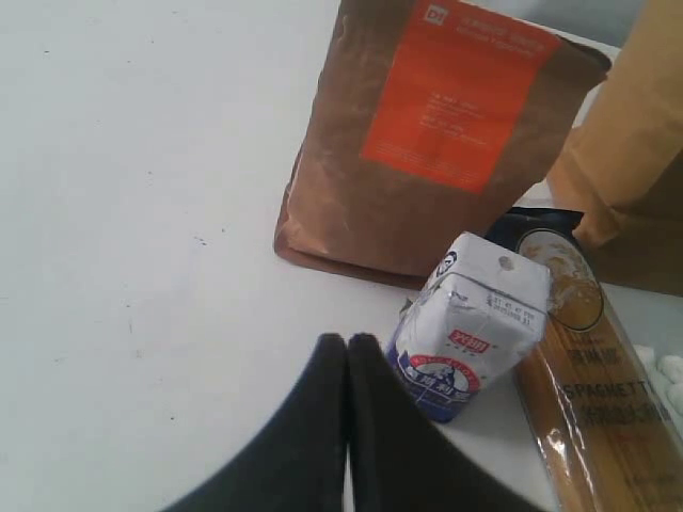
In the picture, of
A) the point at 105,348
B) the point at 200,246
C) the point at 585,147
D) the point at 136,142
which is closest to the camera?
the point at 105,348

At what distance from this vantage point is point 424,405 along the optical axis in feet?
0.894

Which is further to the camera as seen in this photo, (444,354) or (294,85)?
(294,85)

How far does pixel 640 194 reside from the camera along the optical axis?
357 millimetres

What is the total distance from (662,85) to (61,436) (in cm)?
38.1

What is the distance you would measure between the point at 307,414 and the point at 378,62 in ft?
0.627

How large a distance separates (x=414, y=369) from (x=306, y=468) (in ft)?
0.642

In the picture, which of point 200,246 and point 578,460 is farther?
point 200,246

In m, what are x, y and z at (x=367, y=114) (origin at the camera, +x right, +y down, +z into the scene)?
(0.013, -0.056, 0.252)

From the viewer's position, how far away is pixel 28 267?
0.282 meters

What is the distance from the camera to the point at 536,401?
294 mm

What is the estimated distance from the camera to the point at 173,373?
264mm

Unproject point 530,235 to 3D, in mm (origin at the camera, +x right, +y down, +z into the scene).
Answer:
(128, 2, 356)

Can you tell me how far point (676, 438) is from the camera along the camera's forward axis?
28.6 cm

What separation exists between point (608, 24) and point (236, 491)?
2.600 feet

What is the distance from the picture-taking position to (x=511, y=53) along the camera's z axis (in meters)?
0.236

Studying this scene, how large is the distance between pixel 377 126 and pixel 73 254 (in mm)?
182

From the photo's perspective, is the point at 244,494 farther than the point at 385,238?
No

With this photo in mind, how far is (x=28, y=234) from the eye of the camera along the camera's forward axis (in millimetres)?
295

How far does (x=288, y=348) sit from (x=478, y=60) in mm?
176

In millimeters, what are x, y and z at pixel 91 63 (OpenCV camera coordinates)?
(-190, -129, 405)

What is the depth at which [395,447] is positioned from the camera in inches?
2.89

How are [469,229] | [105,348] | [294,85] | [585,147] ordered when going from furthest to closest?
[294,85] > [585,147] > [469,229] > [105,348]
